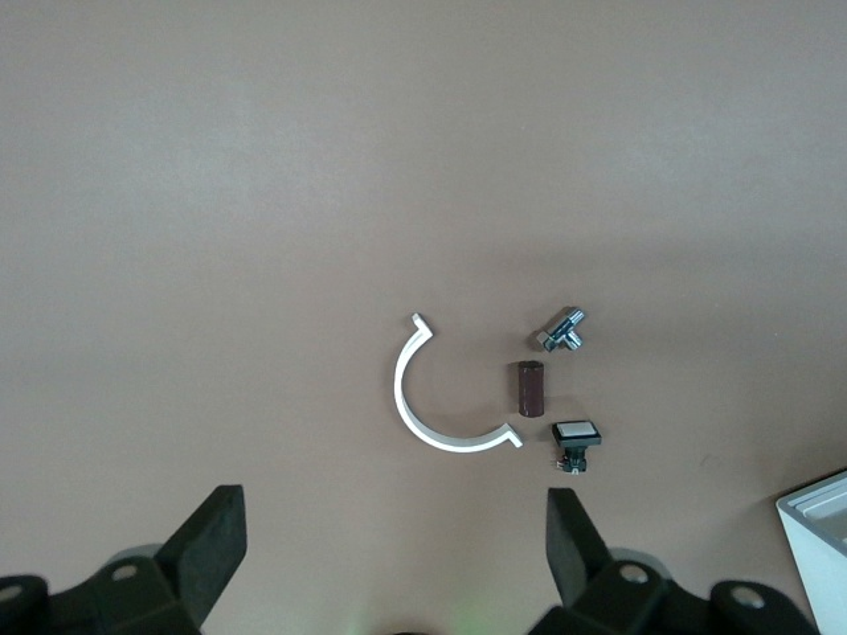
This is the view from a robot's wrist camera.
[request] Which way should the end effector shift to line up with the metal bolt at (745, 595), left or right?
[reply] Right, as far as I can tell.
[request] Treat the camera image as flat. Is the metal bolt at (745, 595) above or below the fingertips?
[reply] In the camera image, the metal bolt at (745, 595) is below the fingertips.
